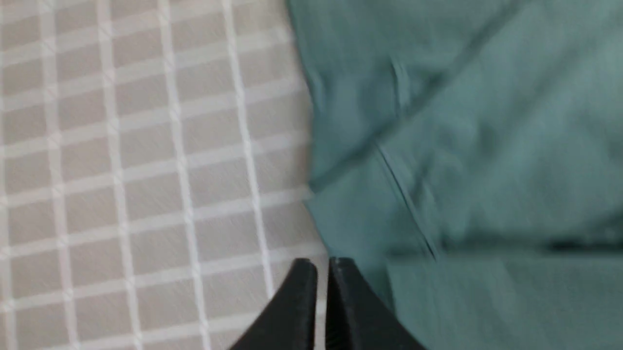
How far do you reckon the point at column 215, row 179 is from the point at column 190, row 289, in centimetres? approximately 7.4 centimetres
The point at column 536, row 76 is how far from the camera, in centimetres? approximately 26.3 centimetres
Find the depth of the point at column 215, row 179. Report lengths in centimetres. approximately 29.4 centimetres
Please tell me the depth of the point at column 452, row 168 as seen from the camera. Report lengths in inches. approximately 10.5 inches
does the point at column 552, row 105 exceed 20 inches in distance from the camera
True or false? false
